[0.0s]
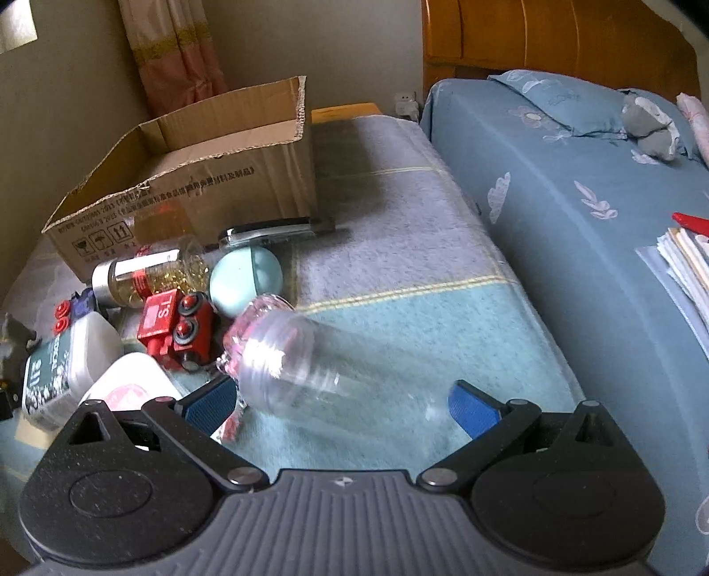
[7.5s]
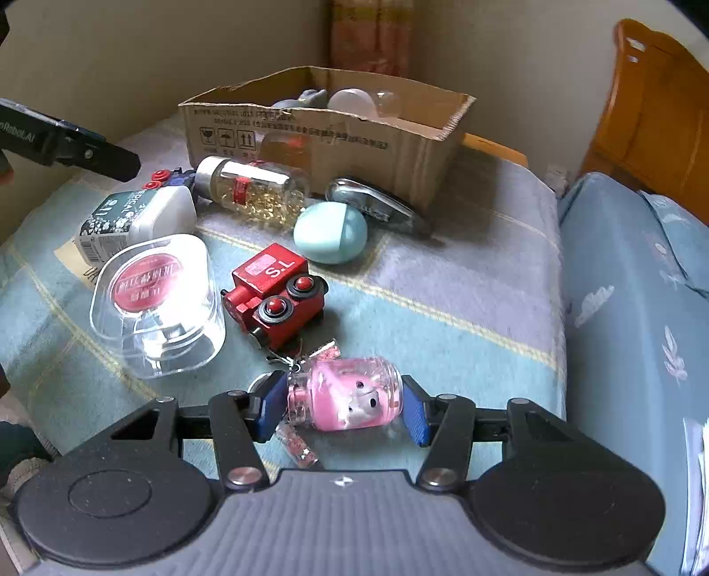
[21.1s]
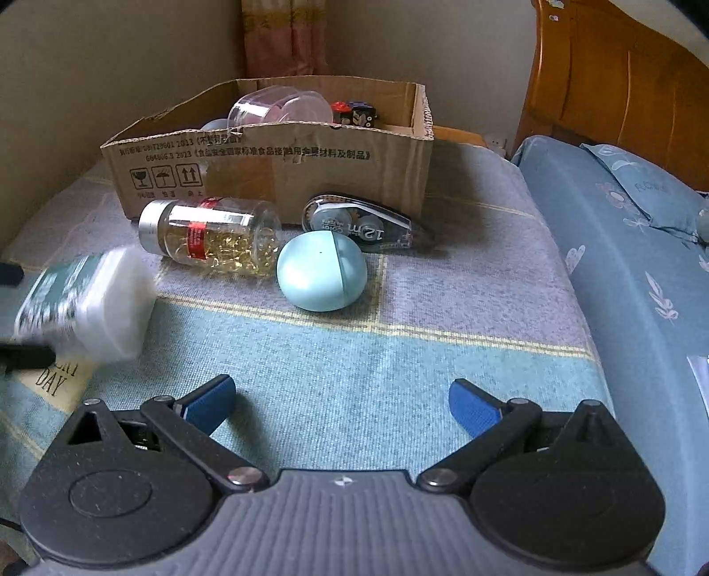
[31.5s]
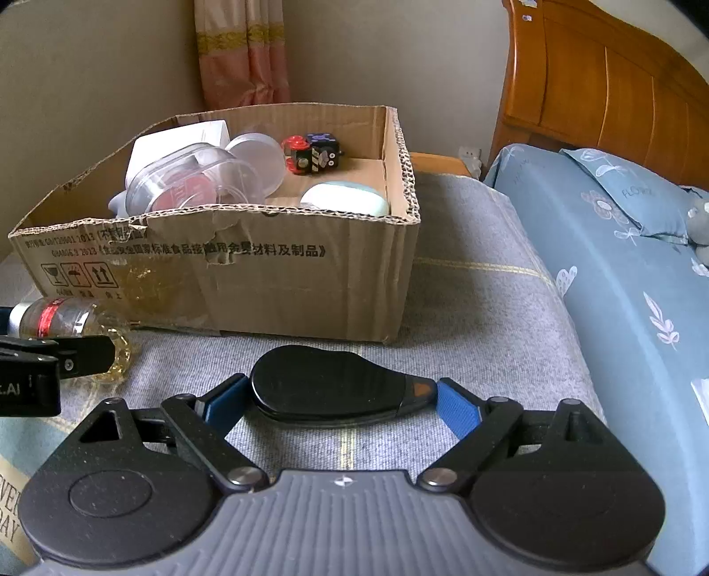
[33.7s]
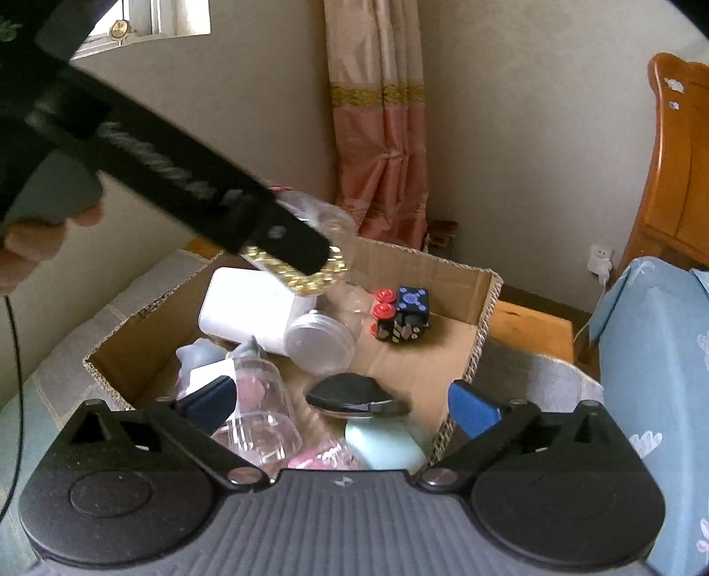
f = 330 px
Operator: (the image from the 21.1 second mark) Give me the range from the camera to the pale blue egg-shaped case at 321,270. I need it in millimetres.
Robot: 175 millimeters
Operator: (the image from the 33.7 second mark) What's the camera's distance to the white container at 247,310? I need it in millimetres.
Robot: 252 millimeters
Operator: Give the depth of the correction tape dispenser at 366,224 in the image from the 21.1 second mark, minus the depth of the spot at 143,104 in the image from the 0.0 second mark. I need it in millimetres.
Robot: -527 millimeters
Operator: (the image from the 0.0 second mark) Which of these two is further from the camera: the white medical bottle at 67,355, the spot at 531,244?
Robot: the spot at 531,244
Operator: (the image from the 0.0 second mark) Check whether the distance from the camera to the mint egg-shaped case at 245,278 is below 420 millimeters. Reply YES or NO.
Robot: YES
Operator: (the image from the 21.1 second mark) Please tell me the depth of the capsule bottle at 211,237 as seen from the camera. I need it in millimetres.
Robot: 176 millimeters
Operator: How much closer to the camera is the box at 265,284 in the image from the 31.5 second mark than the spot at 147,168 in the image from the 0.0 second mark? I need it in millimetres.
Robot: 226 millimeters
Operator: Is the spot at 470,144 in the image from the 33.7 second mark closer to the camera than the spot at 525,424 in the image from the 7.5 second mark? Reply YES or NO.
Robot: NO
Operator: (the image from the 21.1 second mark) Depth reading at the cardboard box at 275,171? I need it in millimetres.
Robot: 197 millimeters
